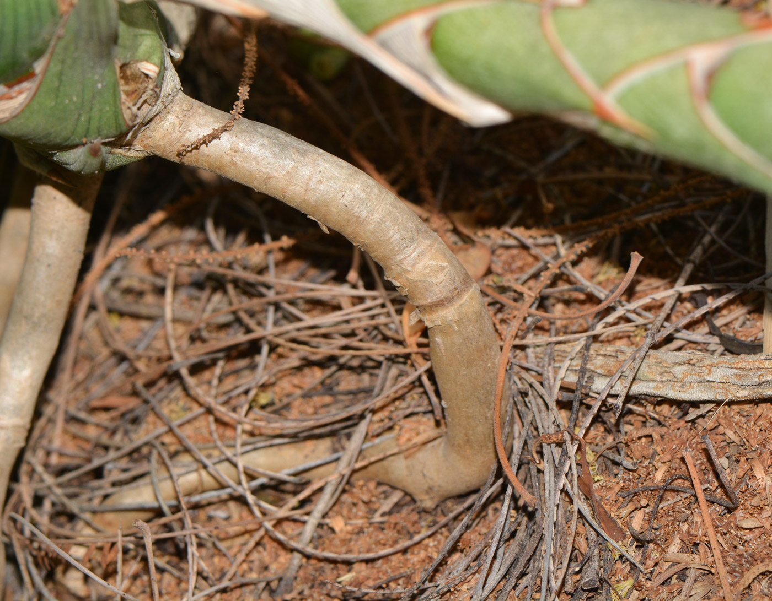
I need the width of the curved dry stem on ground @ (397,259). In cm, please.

2.0 cm

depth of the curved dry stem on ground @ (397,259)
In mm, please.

262 mm

